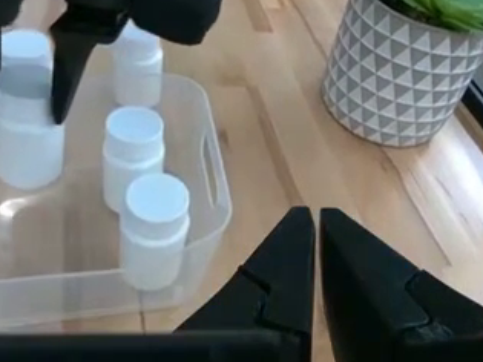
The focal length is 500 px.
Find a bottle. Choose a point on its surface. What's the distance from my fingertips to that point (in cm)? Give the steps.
Where the fingertips would meet: pixel (327, 234), depth ≈ 10.9 cm
Bottle: pixel (134, 151), depth ≈ 30.6 cm
Ahead = object depth - fingertip depth = 30.6 - 10.9 = 19.7 cm
Right of the fingertips ≈ -9.9 cm
Down from the fingertips ≈ -1.7 cm
Total distance = sqrt(ahead^2 + right^2 + down^2) = sqrt(19.7^2 + (-9.9)^2 + (-1.7)^2) = 22.1 cm
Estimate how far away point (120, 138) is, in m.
0.304
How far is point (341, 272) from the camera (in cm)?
8.9
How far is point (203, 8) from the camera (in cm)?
23.7
